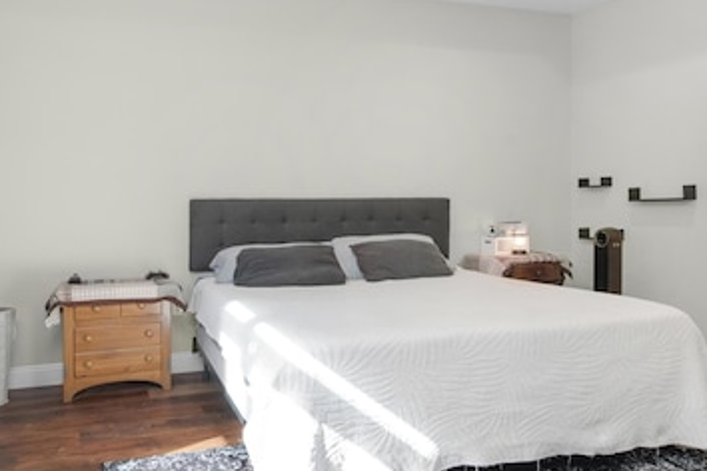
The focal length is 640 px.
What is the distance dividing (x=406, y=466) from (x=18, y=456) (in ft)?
5.84

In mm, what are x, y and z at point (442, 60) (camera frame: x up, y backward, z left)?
(1366, -4944, -687)

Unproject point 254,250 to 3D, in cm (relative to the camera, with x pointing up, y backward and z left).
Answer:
(-9, -393, 61)

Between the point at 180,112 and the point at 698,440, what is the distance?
3.42 metres

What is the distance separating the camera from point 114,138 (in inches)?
161

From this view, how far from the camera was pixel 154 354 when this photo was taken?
380 cm

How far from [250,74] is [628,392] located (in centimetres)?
303

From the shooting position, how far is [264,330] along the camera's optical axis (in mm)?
2638

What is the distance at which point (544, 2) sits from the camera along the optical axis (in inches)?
198

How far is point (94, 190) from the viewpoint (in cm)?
407

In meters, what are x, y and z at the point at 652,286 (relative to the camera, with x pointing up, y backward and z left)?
(-0.36, -4.79, -2.16)

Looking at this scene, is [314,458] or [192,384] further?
[192,384]

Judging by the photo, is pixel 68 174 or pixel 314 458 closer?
pixel 314 458

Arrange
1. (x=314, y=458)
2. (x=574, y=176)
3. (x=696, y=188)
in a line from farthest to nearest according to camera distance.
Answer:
(x=574, y=176) > (x=696, y=188) > (x=314, y=458)

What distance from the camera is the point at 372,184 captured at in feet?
15.7

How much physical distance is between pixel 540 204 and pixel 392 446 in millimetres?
3440

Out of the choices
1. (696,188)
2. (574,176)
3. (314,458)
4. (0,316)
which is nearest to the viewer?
(314,458)

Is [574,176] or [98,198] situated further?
[574,176]

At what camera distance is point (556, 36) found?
17.5ft

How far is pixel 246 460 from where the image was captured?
2.86 metres

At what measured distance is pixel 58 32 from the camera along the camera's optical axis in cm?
394

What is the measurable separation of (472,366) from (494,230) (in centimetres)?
276

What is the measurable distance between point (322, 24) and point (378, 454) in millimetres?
3209
